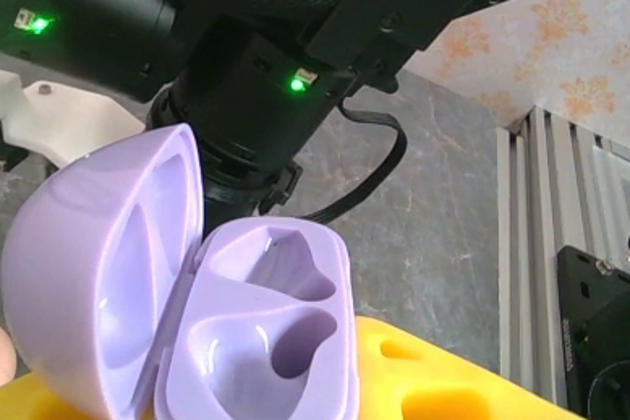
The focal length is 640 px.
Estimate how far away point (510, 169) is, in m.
0.62
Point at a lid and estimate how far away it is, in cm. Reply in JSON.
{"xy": [99, 245], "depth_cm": 5.9}
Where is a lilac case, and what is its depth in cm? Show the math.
Position in the image: (120, 302)
Opposite edges: (7, 320), (352, 313)
Apparent span = sqrt((352 - 7)^2 + (320 - 313)^2) = 345 px
True span ≈ 3.8 cm
Distance = focal length * true span / apparent span = 640 * 3.8 / 345 = 7.0 cm
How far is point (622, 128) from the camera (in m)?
0.67
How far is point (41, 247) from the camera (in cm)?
6.1
